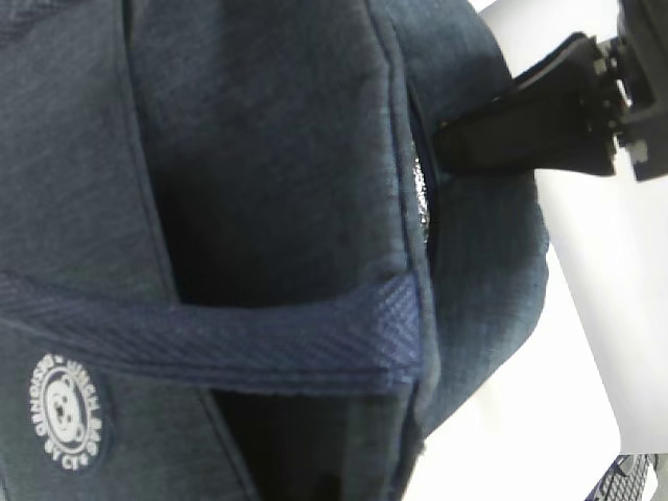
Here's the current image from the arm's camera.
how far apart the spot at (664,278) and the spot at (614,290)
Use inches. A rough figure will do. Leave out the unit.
2
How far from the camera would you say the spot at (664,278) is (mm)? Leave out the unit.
600
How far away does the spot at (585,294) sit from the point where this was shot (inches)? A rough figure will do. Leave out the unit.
26
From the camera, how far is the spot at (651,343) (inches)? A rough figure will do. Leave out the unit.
24
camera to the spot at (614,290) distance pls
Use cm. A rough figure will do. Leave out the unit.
63
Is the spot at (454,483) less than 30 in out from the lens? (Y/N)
Y.
